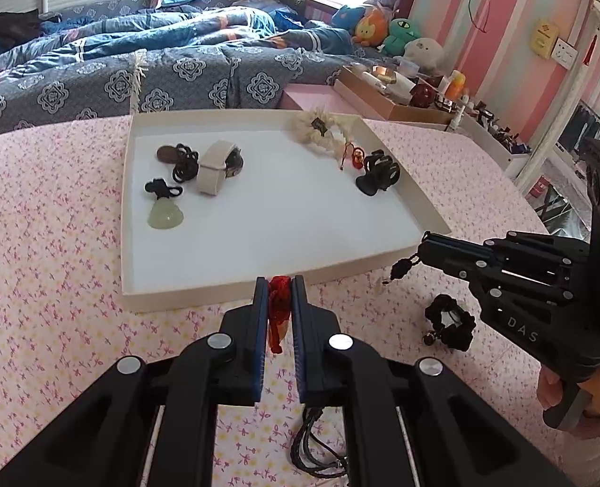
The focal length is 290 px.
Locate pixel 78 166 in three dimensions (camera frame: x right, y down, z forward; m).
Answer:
(-0.254, -0.082, 0.256)

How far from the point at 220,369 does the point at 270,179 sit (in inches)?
10.74

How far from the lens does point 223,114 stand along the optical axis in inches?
13.06

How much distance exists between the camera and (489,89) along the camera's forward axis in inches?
33.19

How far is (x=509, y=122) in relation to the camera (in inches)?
32.25

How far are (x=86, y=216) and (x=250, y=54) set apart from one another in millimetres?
650

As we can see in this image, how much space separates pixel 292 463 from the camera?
0.522 ft

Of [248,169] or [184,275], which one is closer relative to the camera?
[184,275]

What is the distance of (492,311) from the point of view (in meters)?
0.128

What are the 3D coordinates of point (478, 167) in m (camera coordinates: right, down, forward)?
(0.379, -0.149, 0.519)

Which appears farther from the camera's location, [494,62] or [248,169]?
[494,62]

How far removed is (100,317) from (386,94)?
731 millimetres

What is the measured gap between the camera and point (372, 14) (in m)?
1.074

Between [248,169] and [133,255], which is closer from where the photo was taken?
[133,255]

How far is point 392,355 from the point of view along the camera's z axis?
23.4cm

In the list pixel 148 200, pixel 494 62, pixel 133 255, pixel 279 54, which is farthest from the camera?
pixel 494 62

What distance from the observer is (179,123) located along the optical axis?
0.316 m

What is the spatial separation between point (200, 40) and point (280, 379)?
49.96 inches

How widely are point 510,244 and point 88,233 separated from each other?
34.7cm

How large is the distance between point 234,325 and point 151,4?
7.764 ft

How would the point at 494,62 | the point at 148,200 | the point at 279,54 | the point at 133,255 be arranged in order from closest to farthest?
the point at 133,255, the point at 148,200, the point at 279,54, the point at 494,62

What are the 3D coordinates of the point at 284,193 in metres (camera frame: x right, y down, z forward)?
(-0.017, -0.054, 0.313)

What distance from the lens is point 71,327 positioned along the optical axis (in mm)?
166
